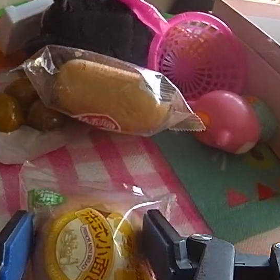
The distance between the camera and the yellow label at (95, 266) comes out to 11.6cm.
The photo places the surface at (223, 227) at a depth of 21.4cm.
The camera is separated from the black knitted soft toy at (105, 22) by 26.1cm.
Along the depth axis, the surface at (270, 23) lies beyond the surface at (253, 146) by 11.2cm.
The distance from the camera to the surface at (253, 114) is 25.2cm.
